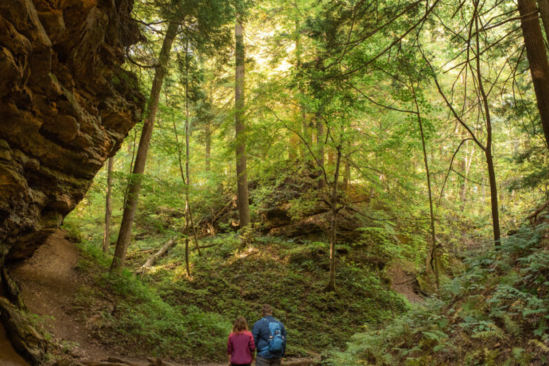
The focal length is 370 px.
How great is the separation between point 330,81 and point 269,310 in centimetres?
682

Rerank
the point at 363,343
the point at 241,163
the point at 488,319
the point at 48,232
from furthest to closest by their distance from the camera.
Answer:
1. the point at 241,163
2. the point at 48,232
3. the point at 363,343
4. the point at 488,319

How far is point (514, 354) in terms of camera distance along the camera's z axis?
180 inches

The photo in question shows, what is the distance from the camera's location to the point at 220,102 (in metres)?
23.0

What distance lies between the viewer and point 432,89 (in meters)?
24.6

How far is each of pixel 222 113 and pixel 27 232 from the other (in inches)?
597

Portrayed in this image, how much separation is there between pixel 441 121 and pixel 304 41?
9684 millimetres

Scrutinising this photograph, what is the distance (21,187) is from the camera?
7.99 meters

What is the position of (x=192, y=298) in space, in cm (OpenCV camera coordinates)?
(-335, 470, 1480)

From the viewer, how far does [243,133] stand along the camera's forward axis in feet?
56.3

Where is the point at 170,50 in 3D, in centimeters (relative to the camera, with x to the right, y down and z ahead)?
(-390, -496, 1403)

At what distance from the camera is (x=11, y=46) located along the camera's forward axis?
6.60 meters

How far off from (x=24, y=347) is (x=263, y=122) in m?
11.8

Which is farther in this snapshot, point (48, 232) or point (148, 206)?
point (148, 206)

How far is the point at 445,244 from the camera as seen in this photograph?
803 inches

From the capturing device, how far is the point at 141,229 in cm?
2448

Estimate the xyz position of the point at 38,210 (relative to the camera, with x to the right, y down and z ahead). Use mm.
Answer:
(-6097, 706, 9248)

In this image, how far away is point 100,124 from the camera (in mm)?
10650

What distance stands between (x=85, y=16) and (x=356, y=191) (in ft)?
50.0

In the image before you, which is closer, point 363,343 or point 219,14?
point 363,343

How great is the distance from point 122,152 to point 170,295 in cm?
1361

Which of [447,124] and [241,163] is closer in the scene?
[447,124]

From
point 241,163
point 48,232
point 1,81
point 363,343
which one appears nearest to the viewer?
point 1,81
